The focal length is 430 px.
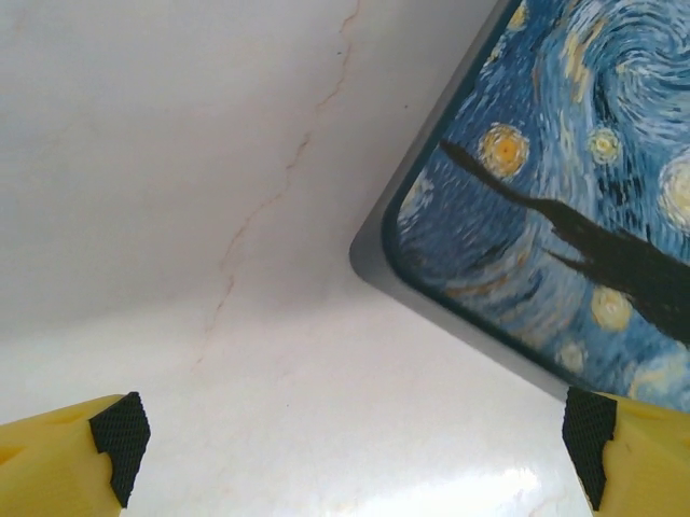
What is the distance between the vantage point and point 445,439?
171mm

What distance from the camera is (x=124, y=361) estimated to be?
15.8cm

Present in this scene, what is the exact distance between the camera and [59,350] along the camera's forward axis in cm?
15.5

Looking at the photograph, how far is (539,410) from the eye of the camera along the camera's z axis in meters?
0.177

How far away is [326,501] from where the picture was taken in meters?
0.164

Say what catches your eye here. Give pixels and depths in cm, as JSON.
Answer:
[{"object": "tin", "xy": [561, 206], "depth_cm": 10.2}]

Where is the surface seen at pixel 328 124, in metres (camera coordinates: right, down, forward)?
(-0.007, -0.055, 0.174)

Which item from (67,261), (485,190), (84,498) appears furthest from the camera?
(67,261)

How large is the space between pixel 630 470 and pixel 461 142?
0.073m

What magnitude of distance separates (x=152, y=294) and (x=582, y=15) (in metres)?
0.163

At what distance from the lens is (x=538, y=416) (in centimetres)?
17.7

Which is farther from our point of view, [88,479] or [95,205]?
[95,205]

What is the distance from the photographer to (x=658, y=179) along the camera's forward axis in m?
0.107

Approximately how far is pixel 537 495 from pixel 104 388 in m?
0.178

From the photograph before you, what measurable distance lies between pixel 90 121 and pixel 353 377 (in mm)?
143

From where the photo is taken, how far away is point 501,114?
0.102m

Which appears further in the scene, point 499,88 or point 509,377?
point 509,377

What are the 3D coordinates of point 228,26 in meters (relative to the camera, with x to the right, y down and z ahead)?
(-0.048, -0.094, 0.171)
